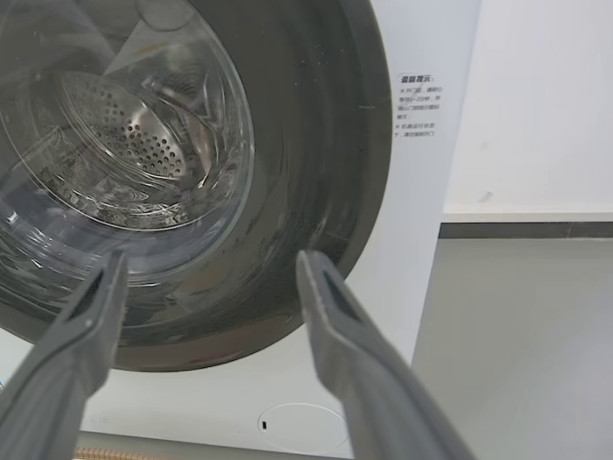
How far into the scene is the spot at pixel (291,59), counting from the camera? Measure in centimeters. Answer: Looks like 30.2 centimeters.
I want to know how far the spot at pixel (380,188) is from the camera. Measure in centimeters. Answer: Depth: 33.1 centimeters.
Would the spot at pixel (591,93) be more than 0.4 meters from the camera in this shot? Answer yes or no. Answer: Yes
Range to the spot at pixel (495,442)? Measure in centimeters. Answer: Approximately 67.6 centimeters.
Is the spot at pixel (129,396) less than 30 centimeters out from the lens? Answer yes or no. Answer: No
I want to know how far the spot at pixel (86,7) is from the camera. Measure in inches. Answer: 12.8 inches.
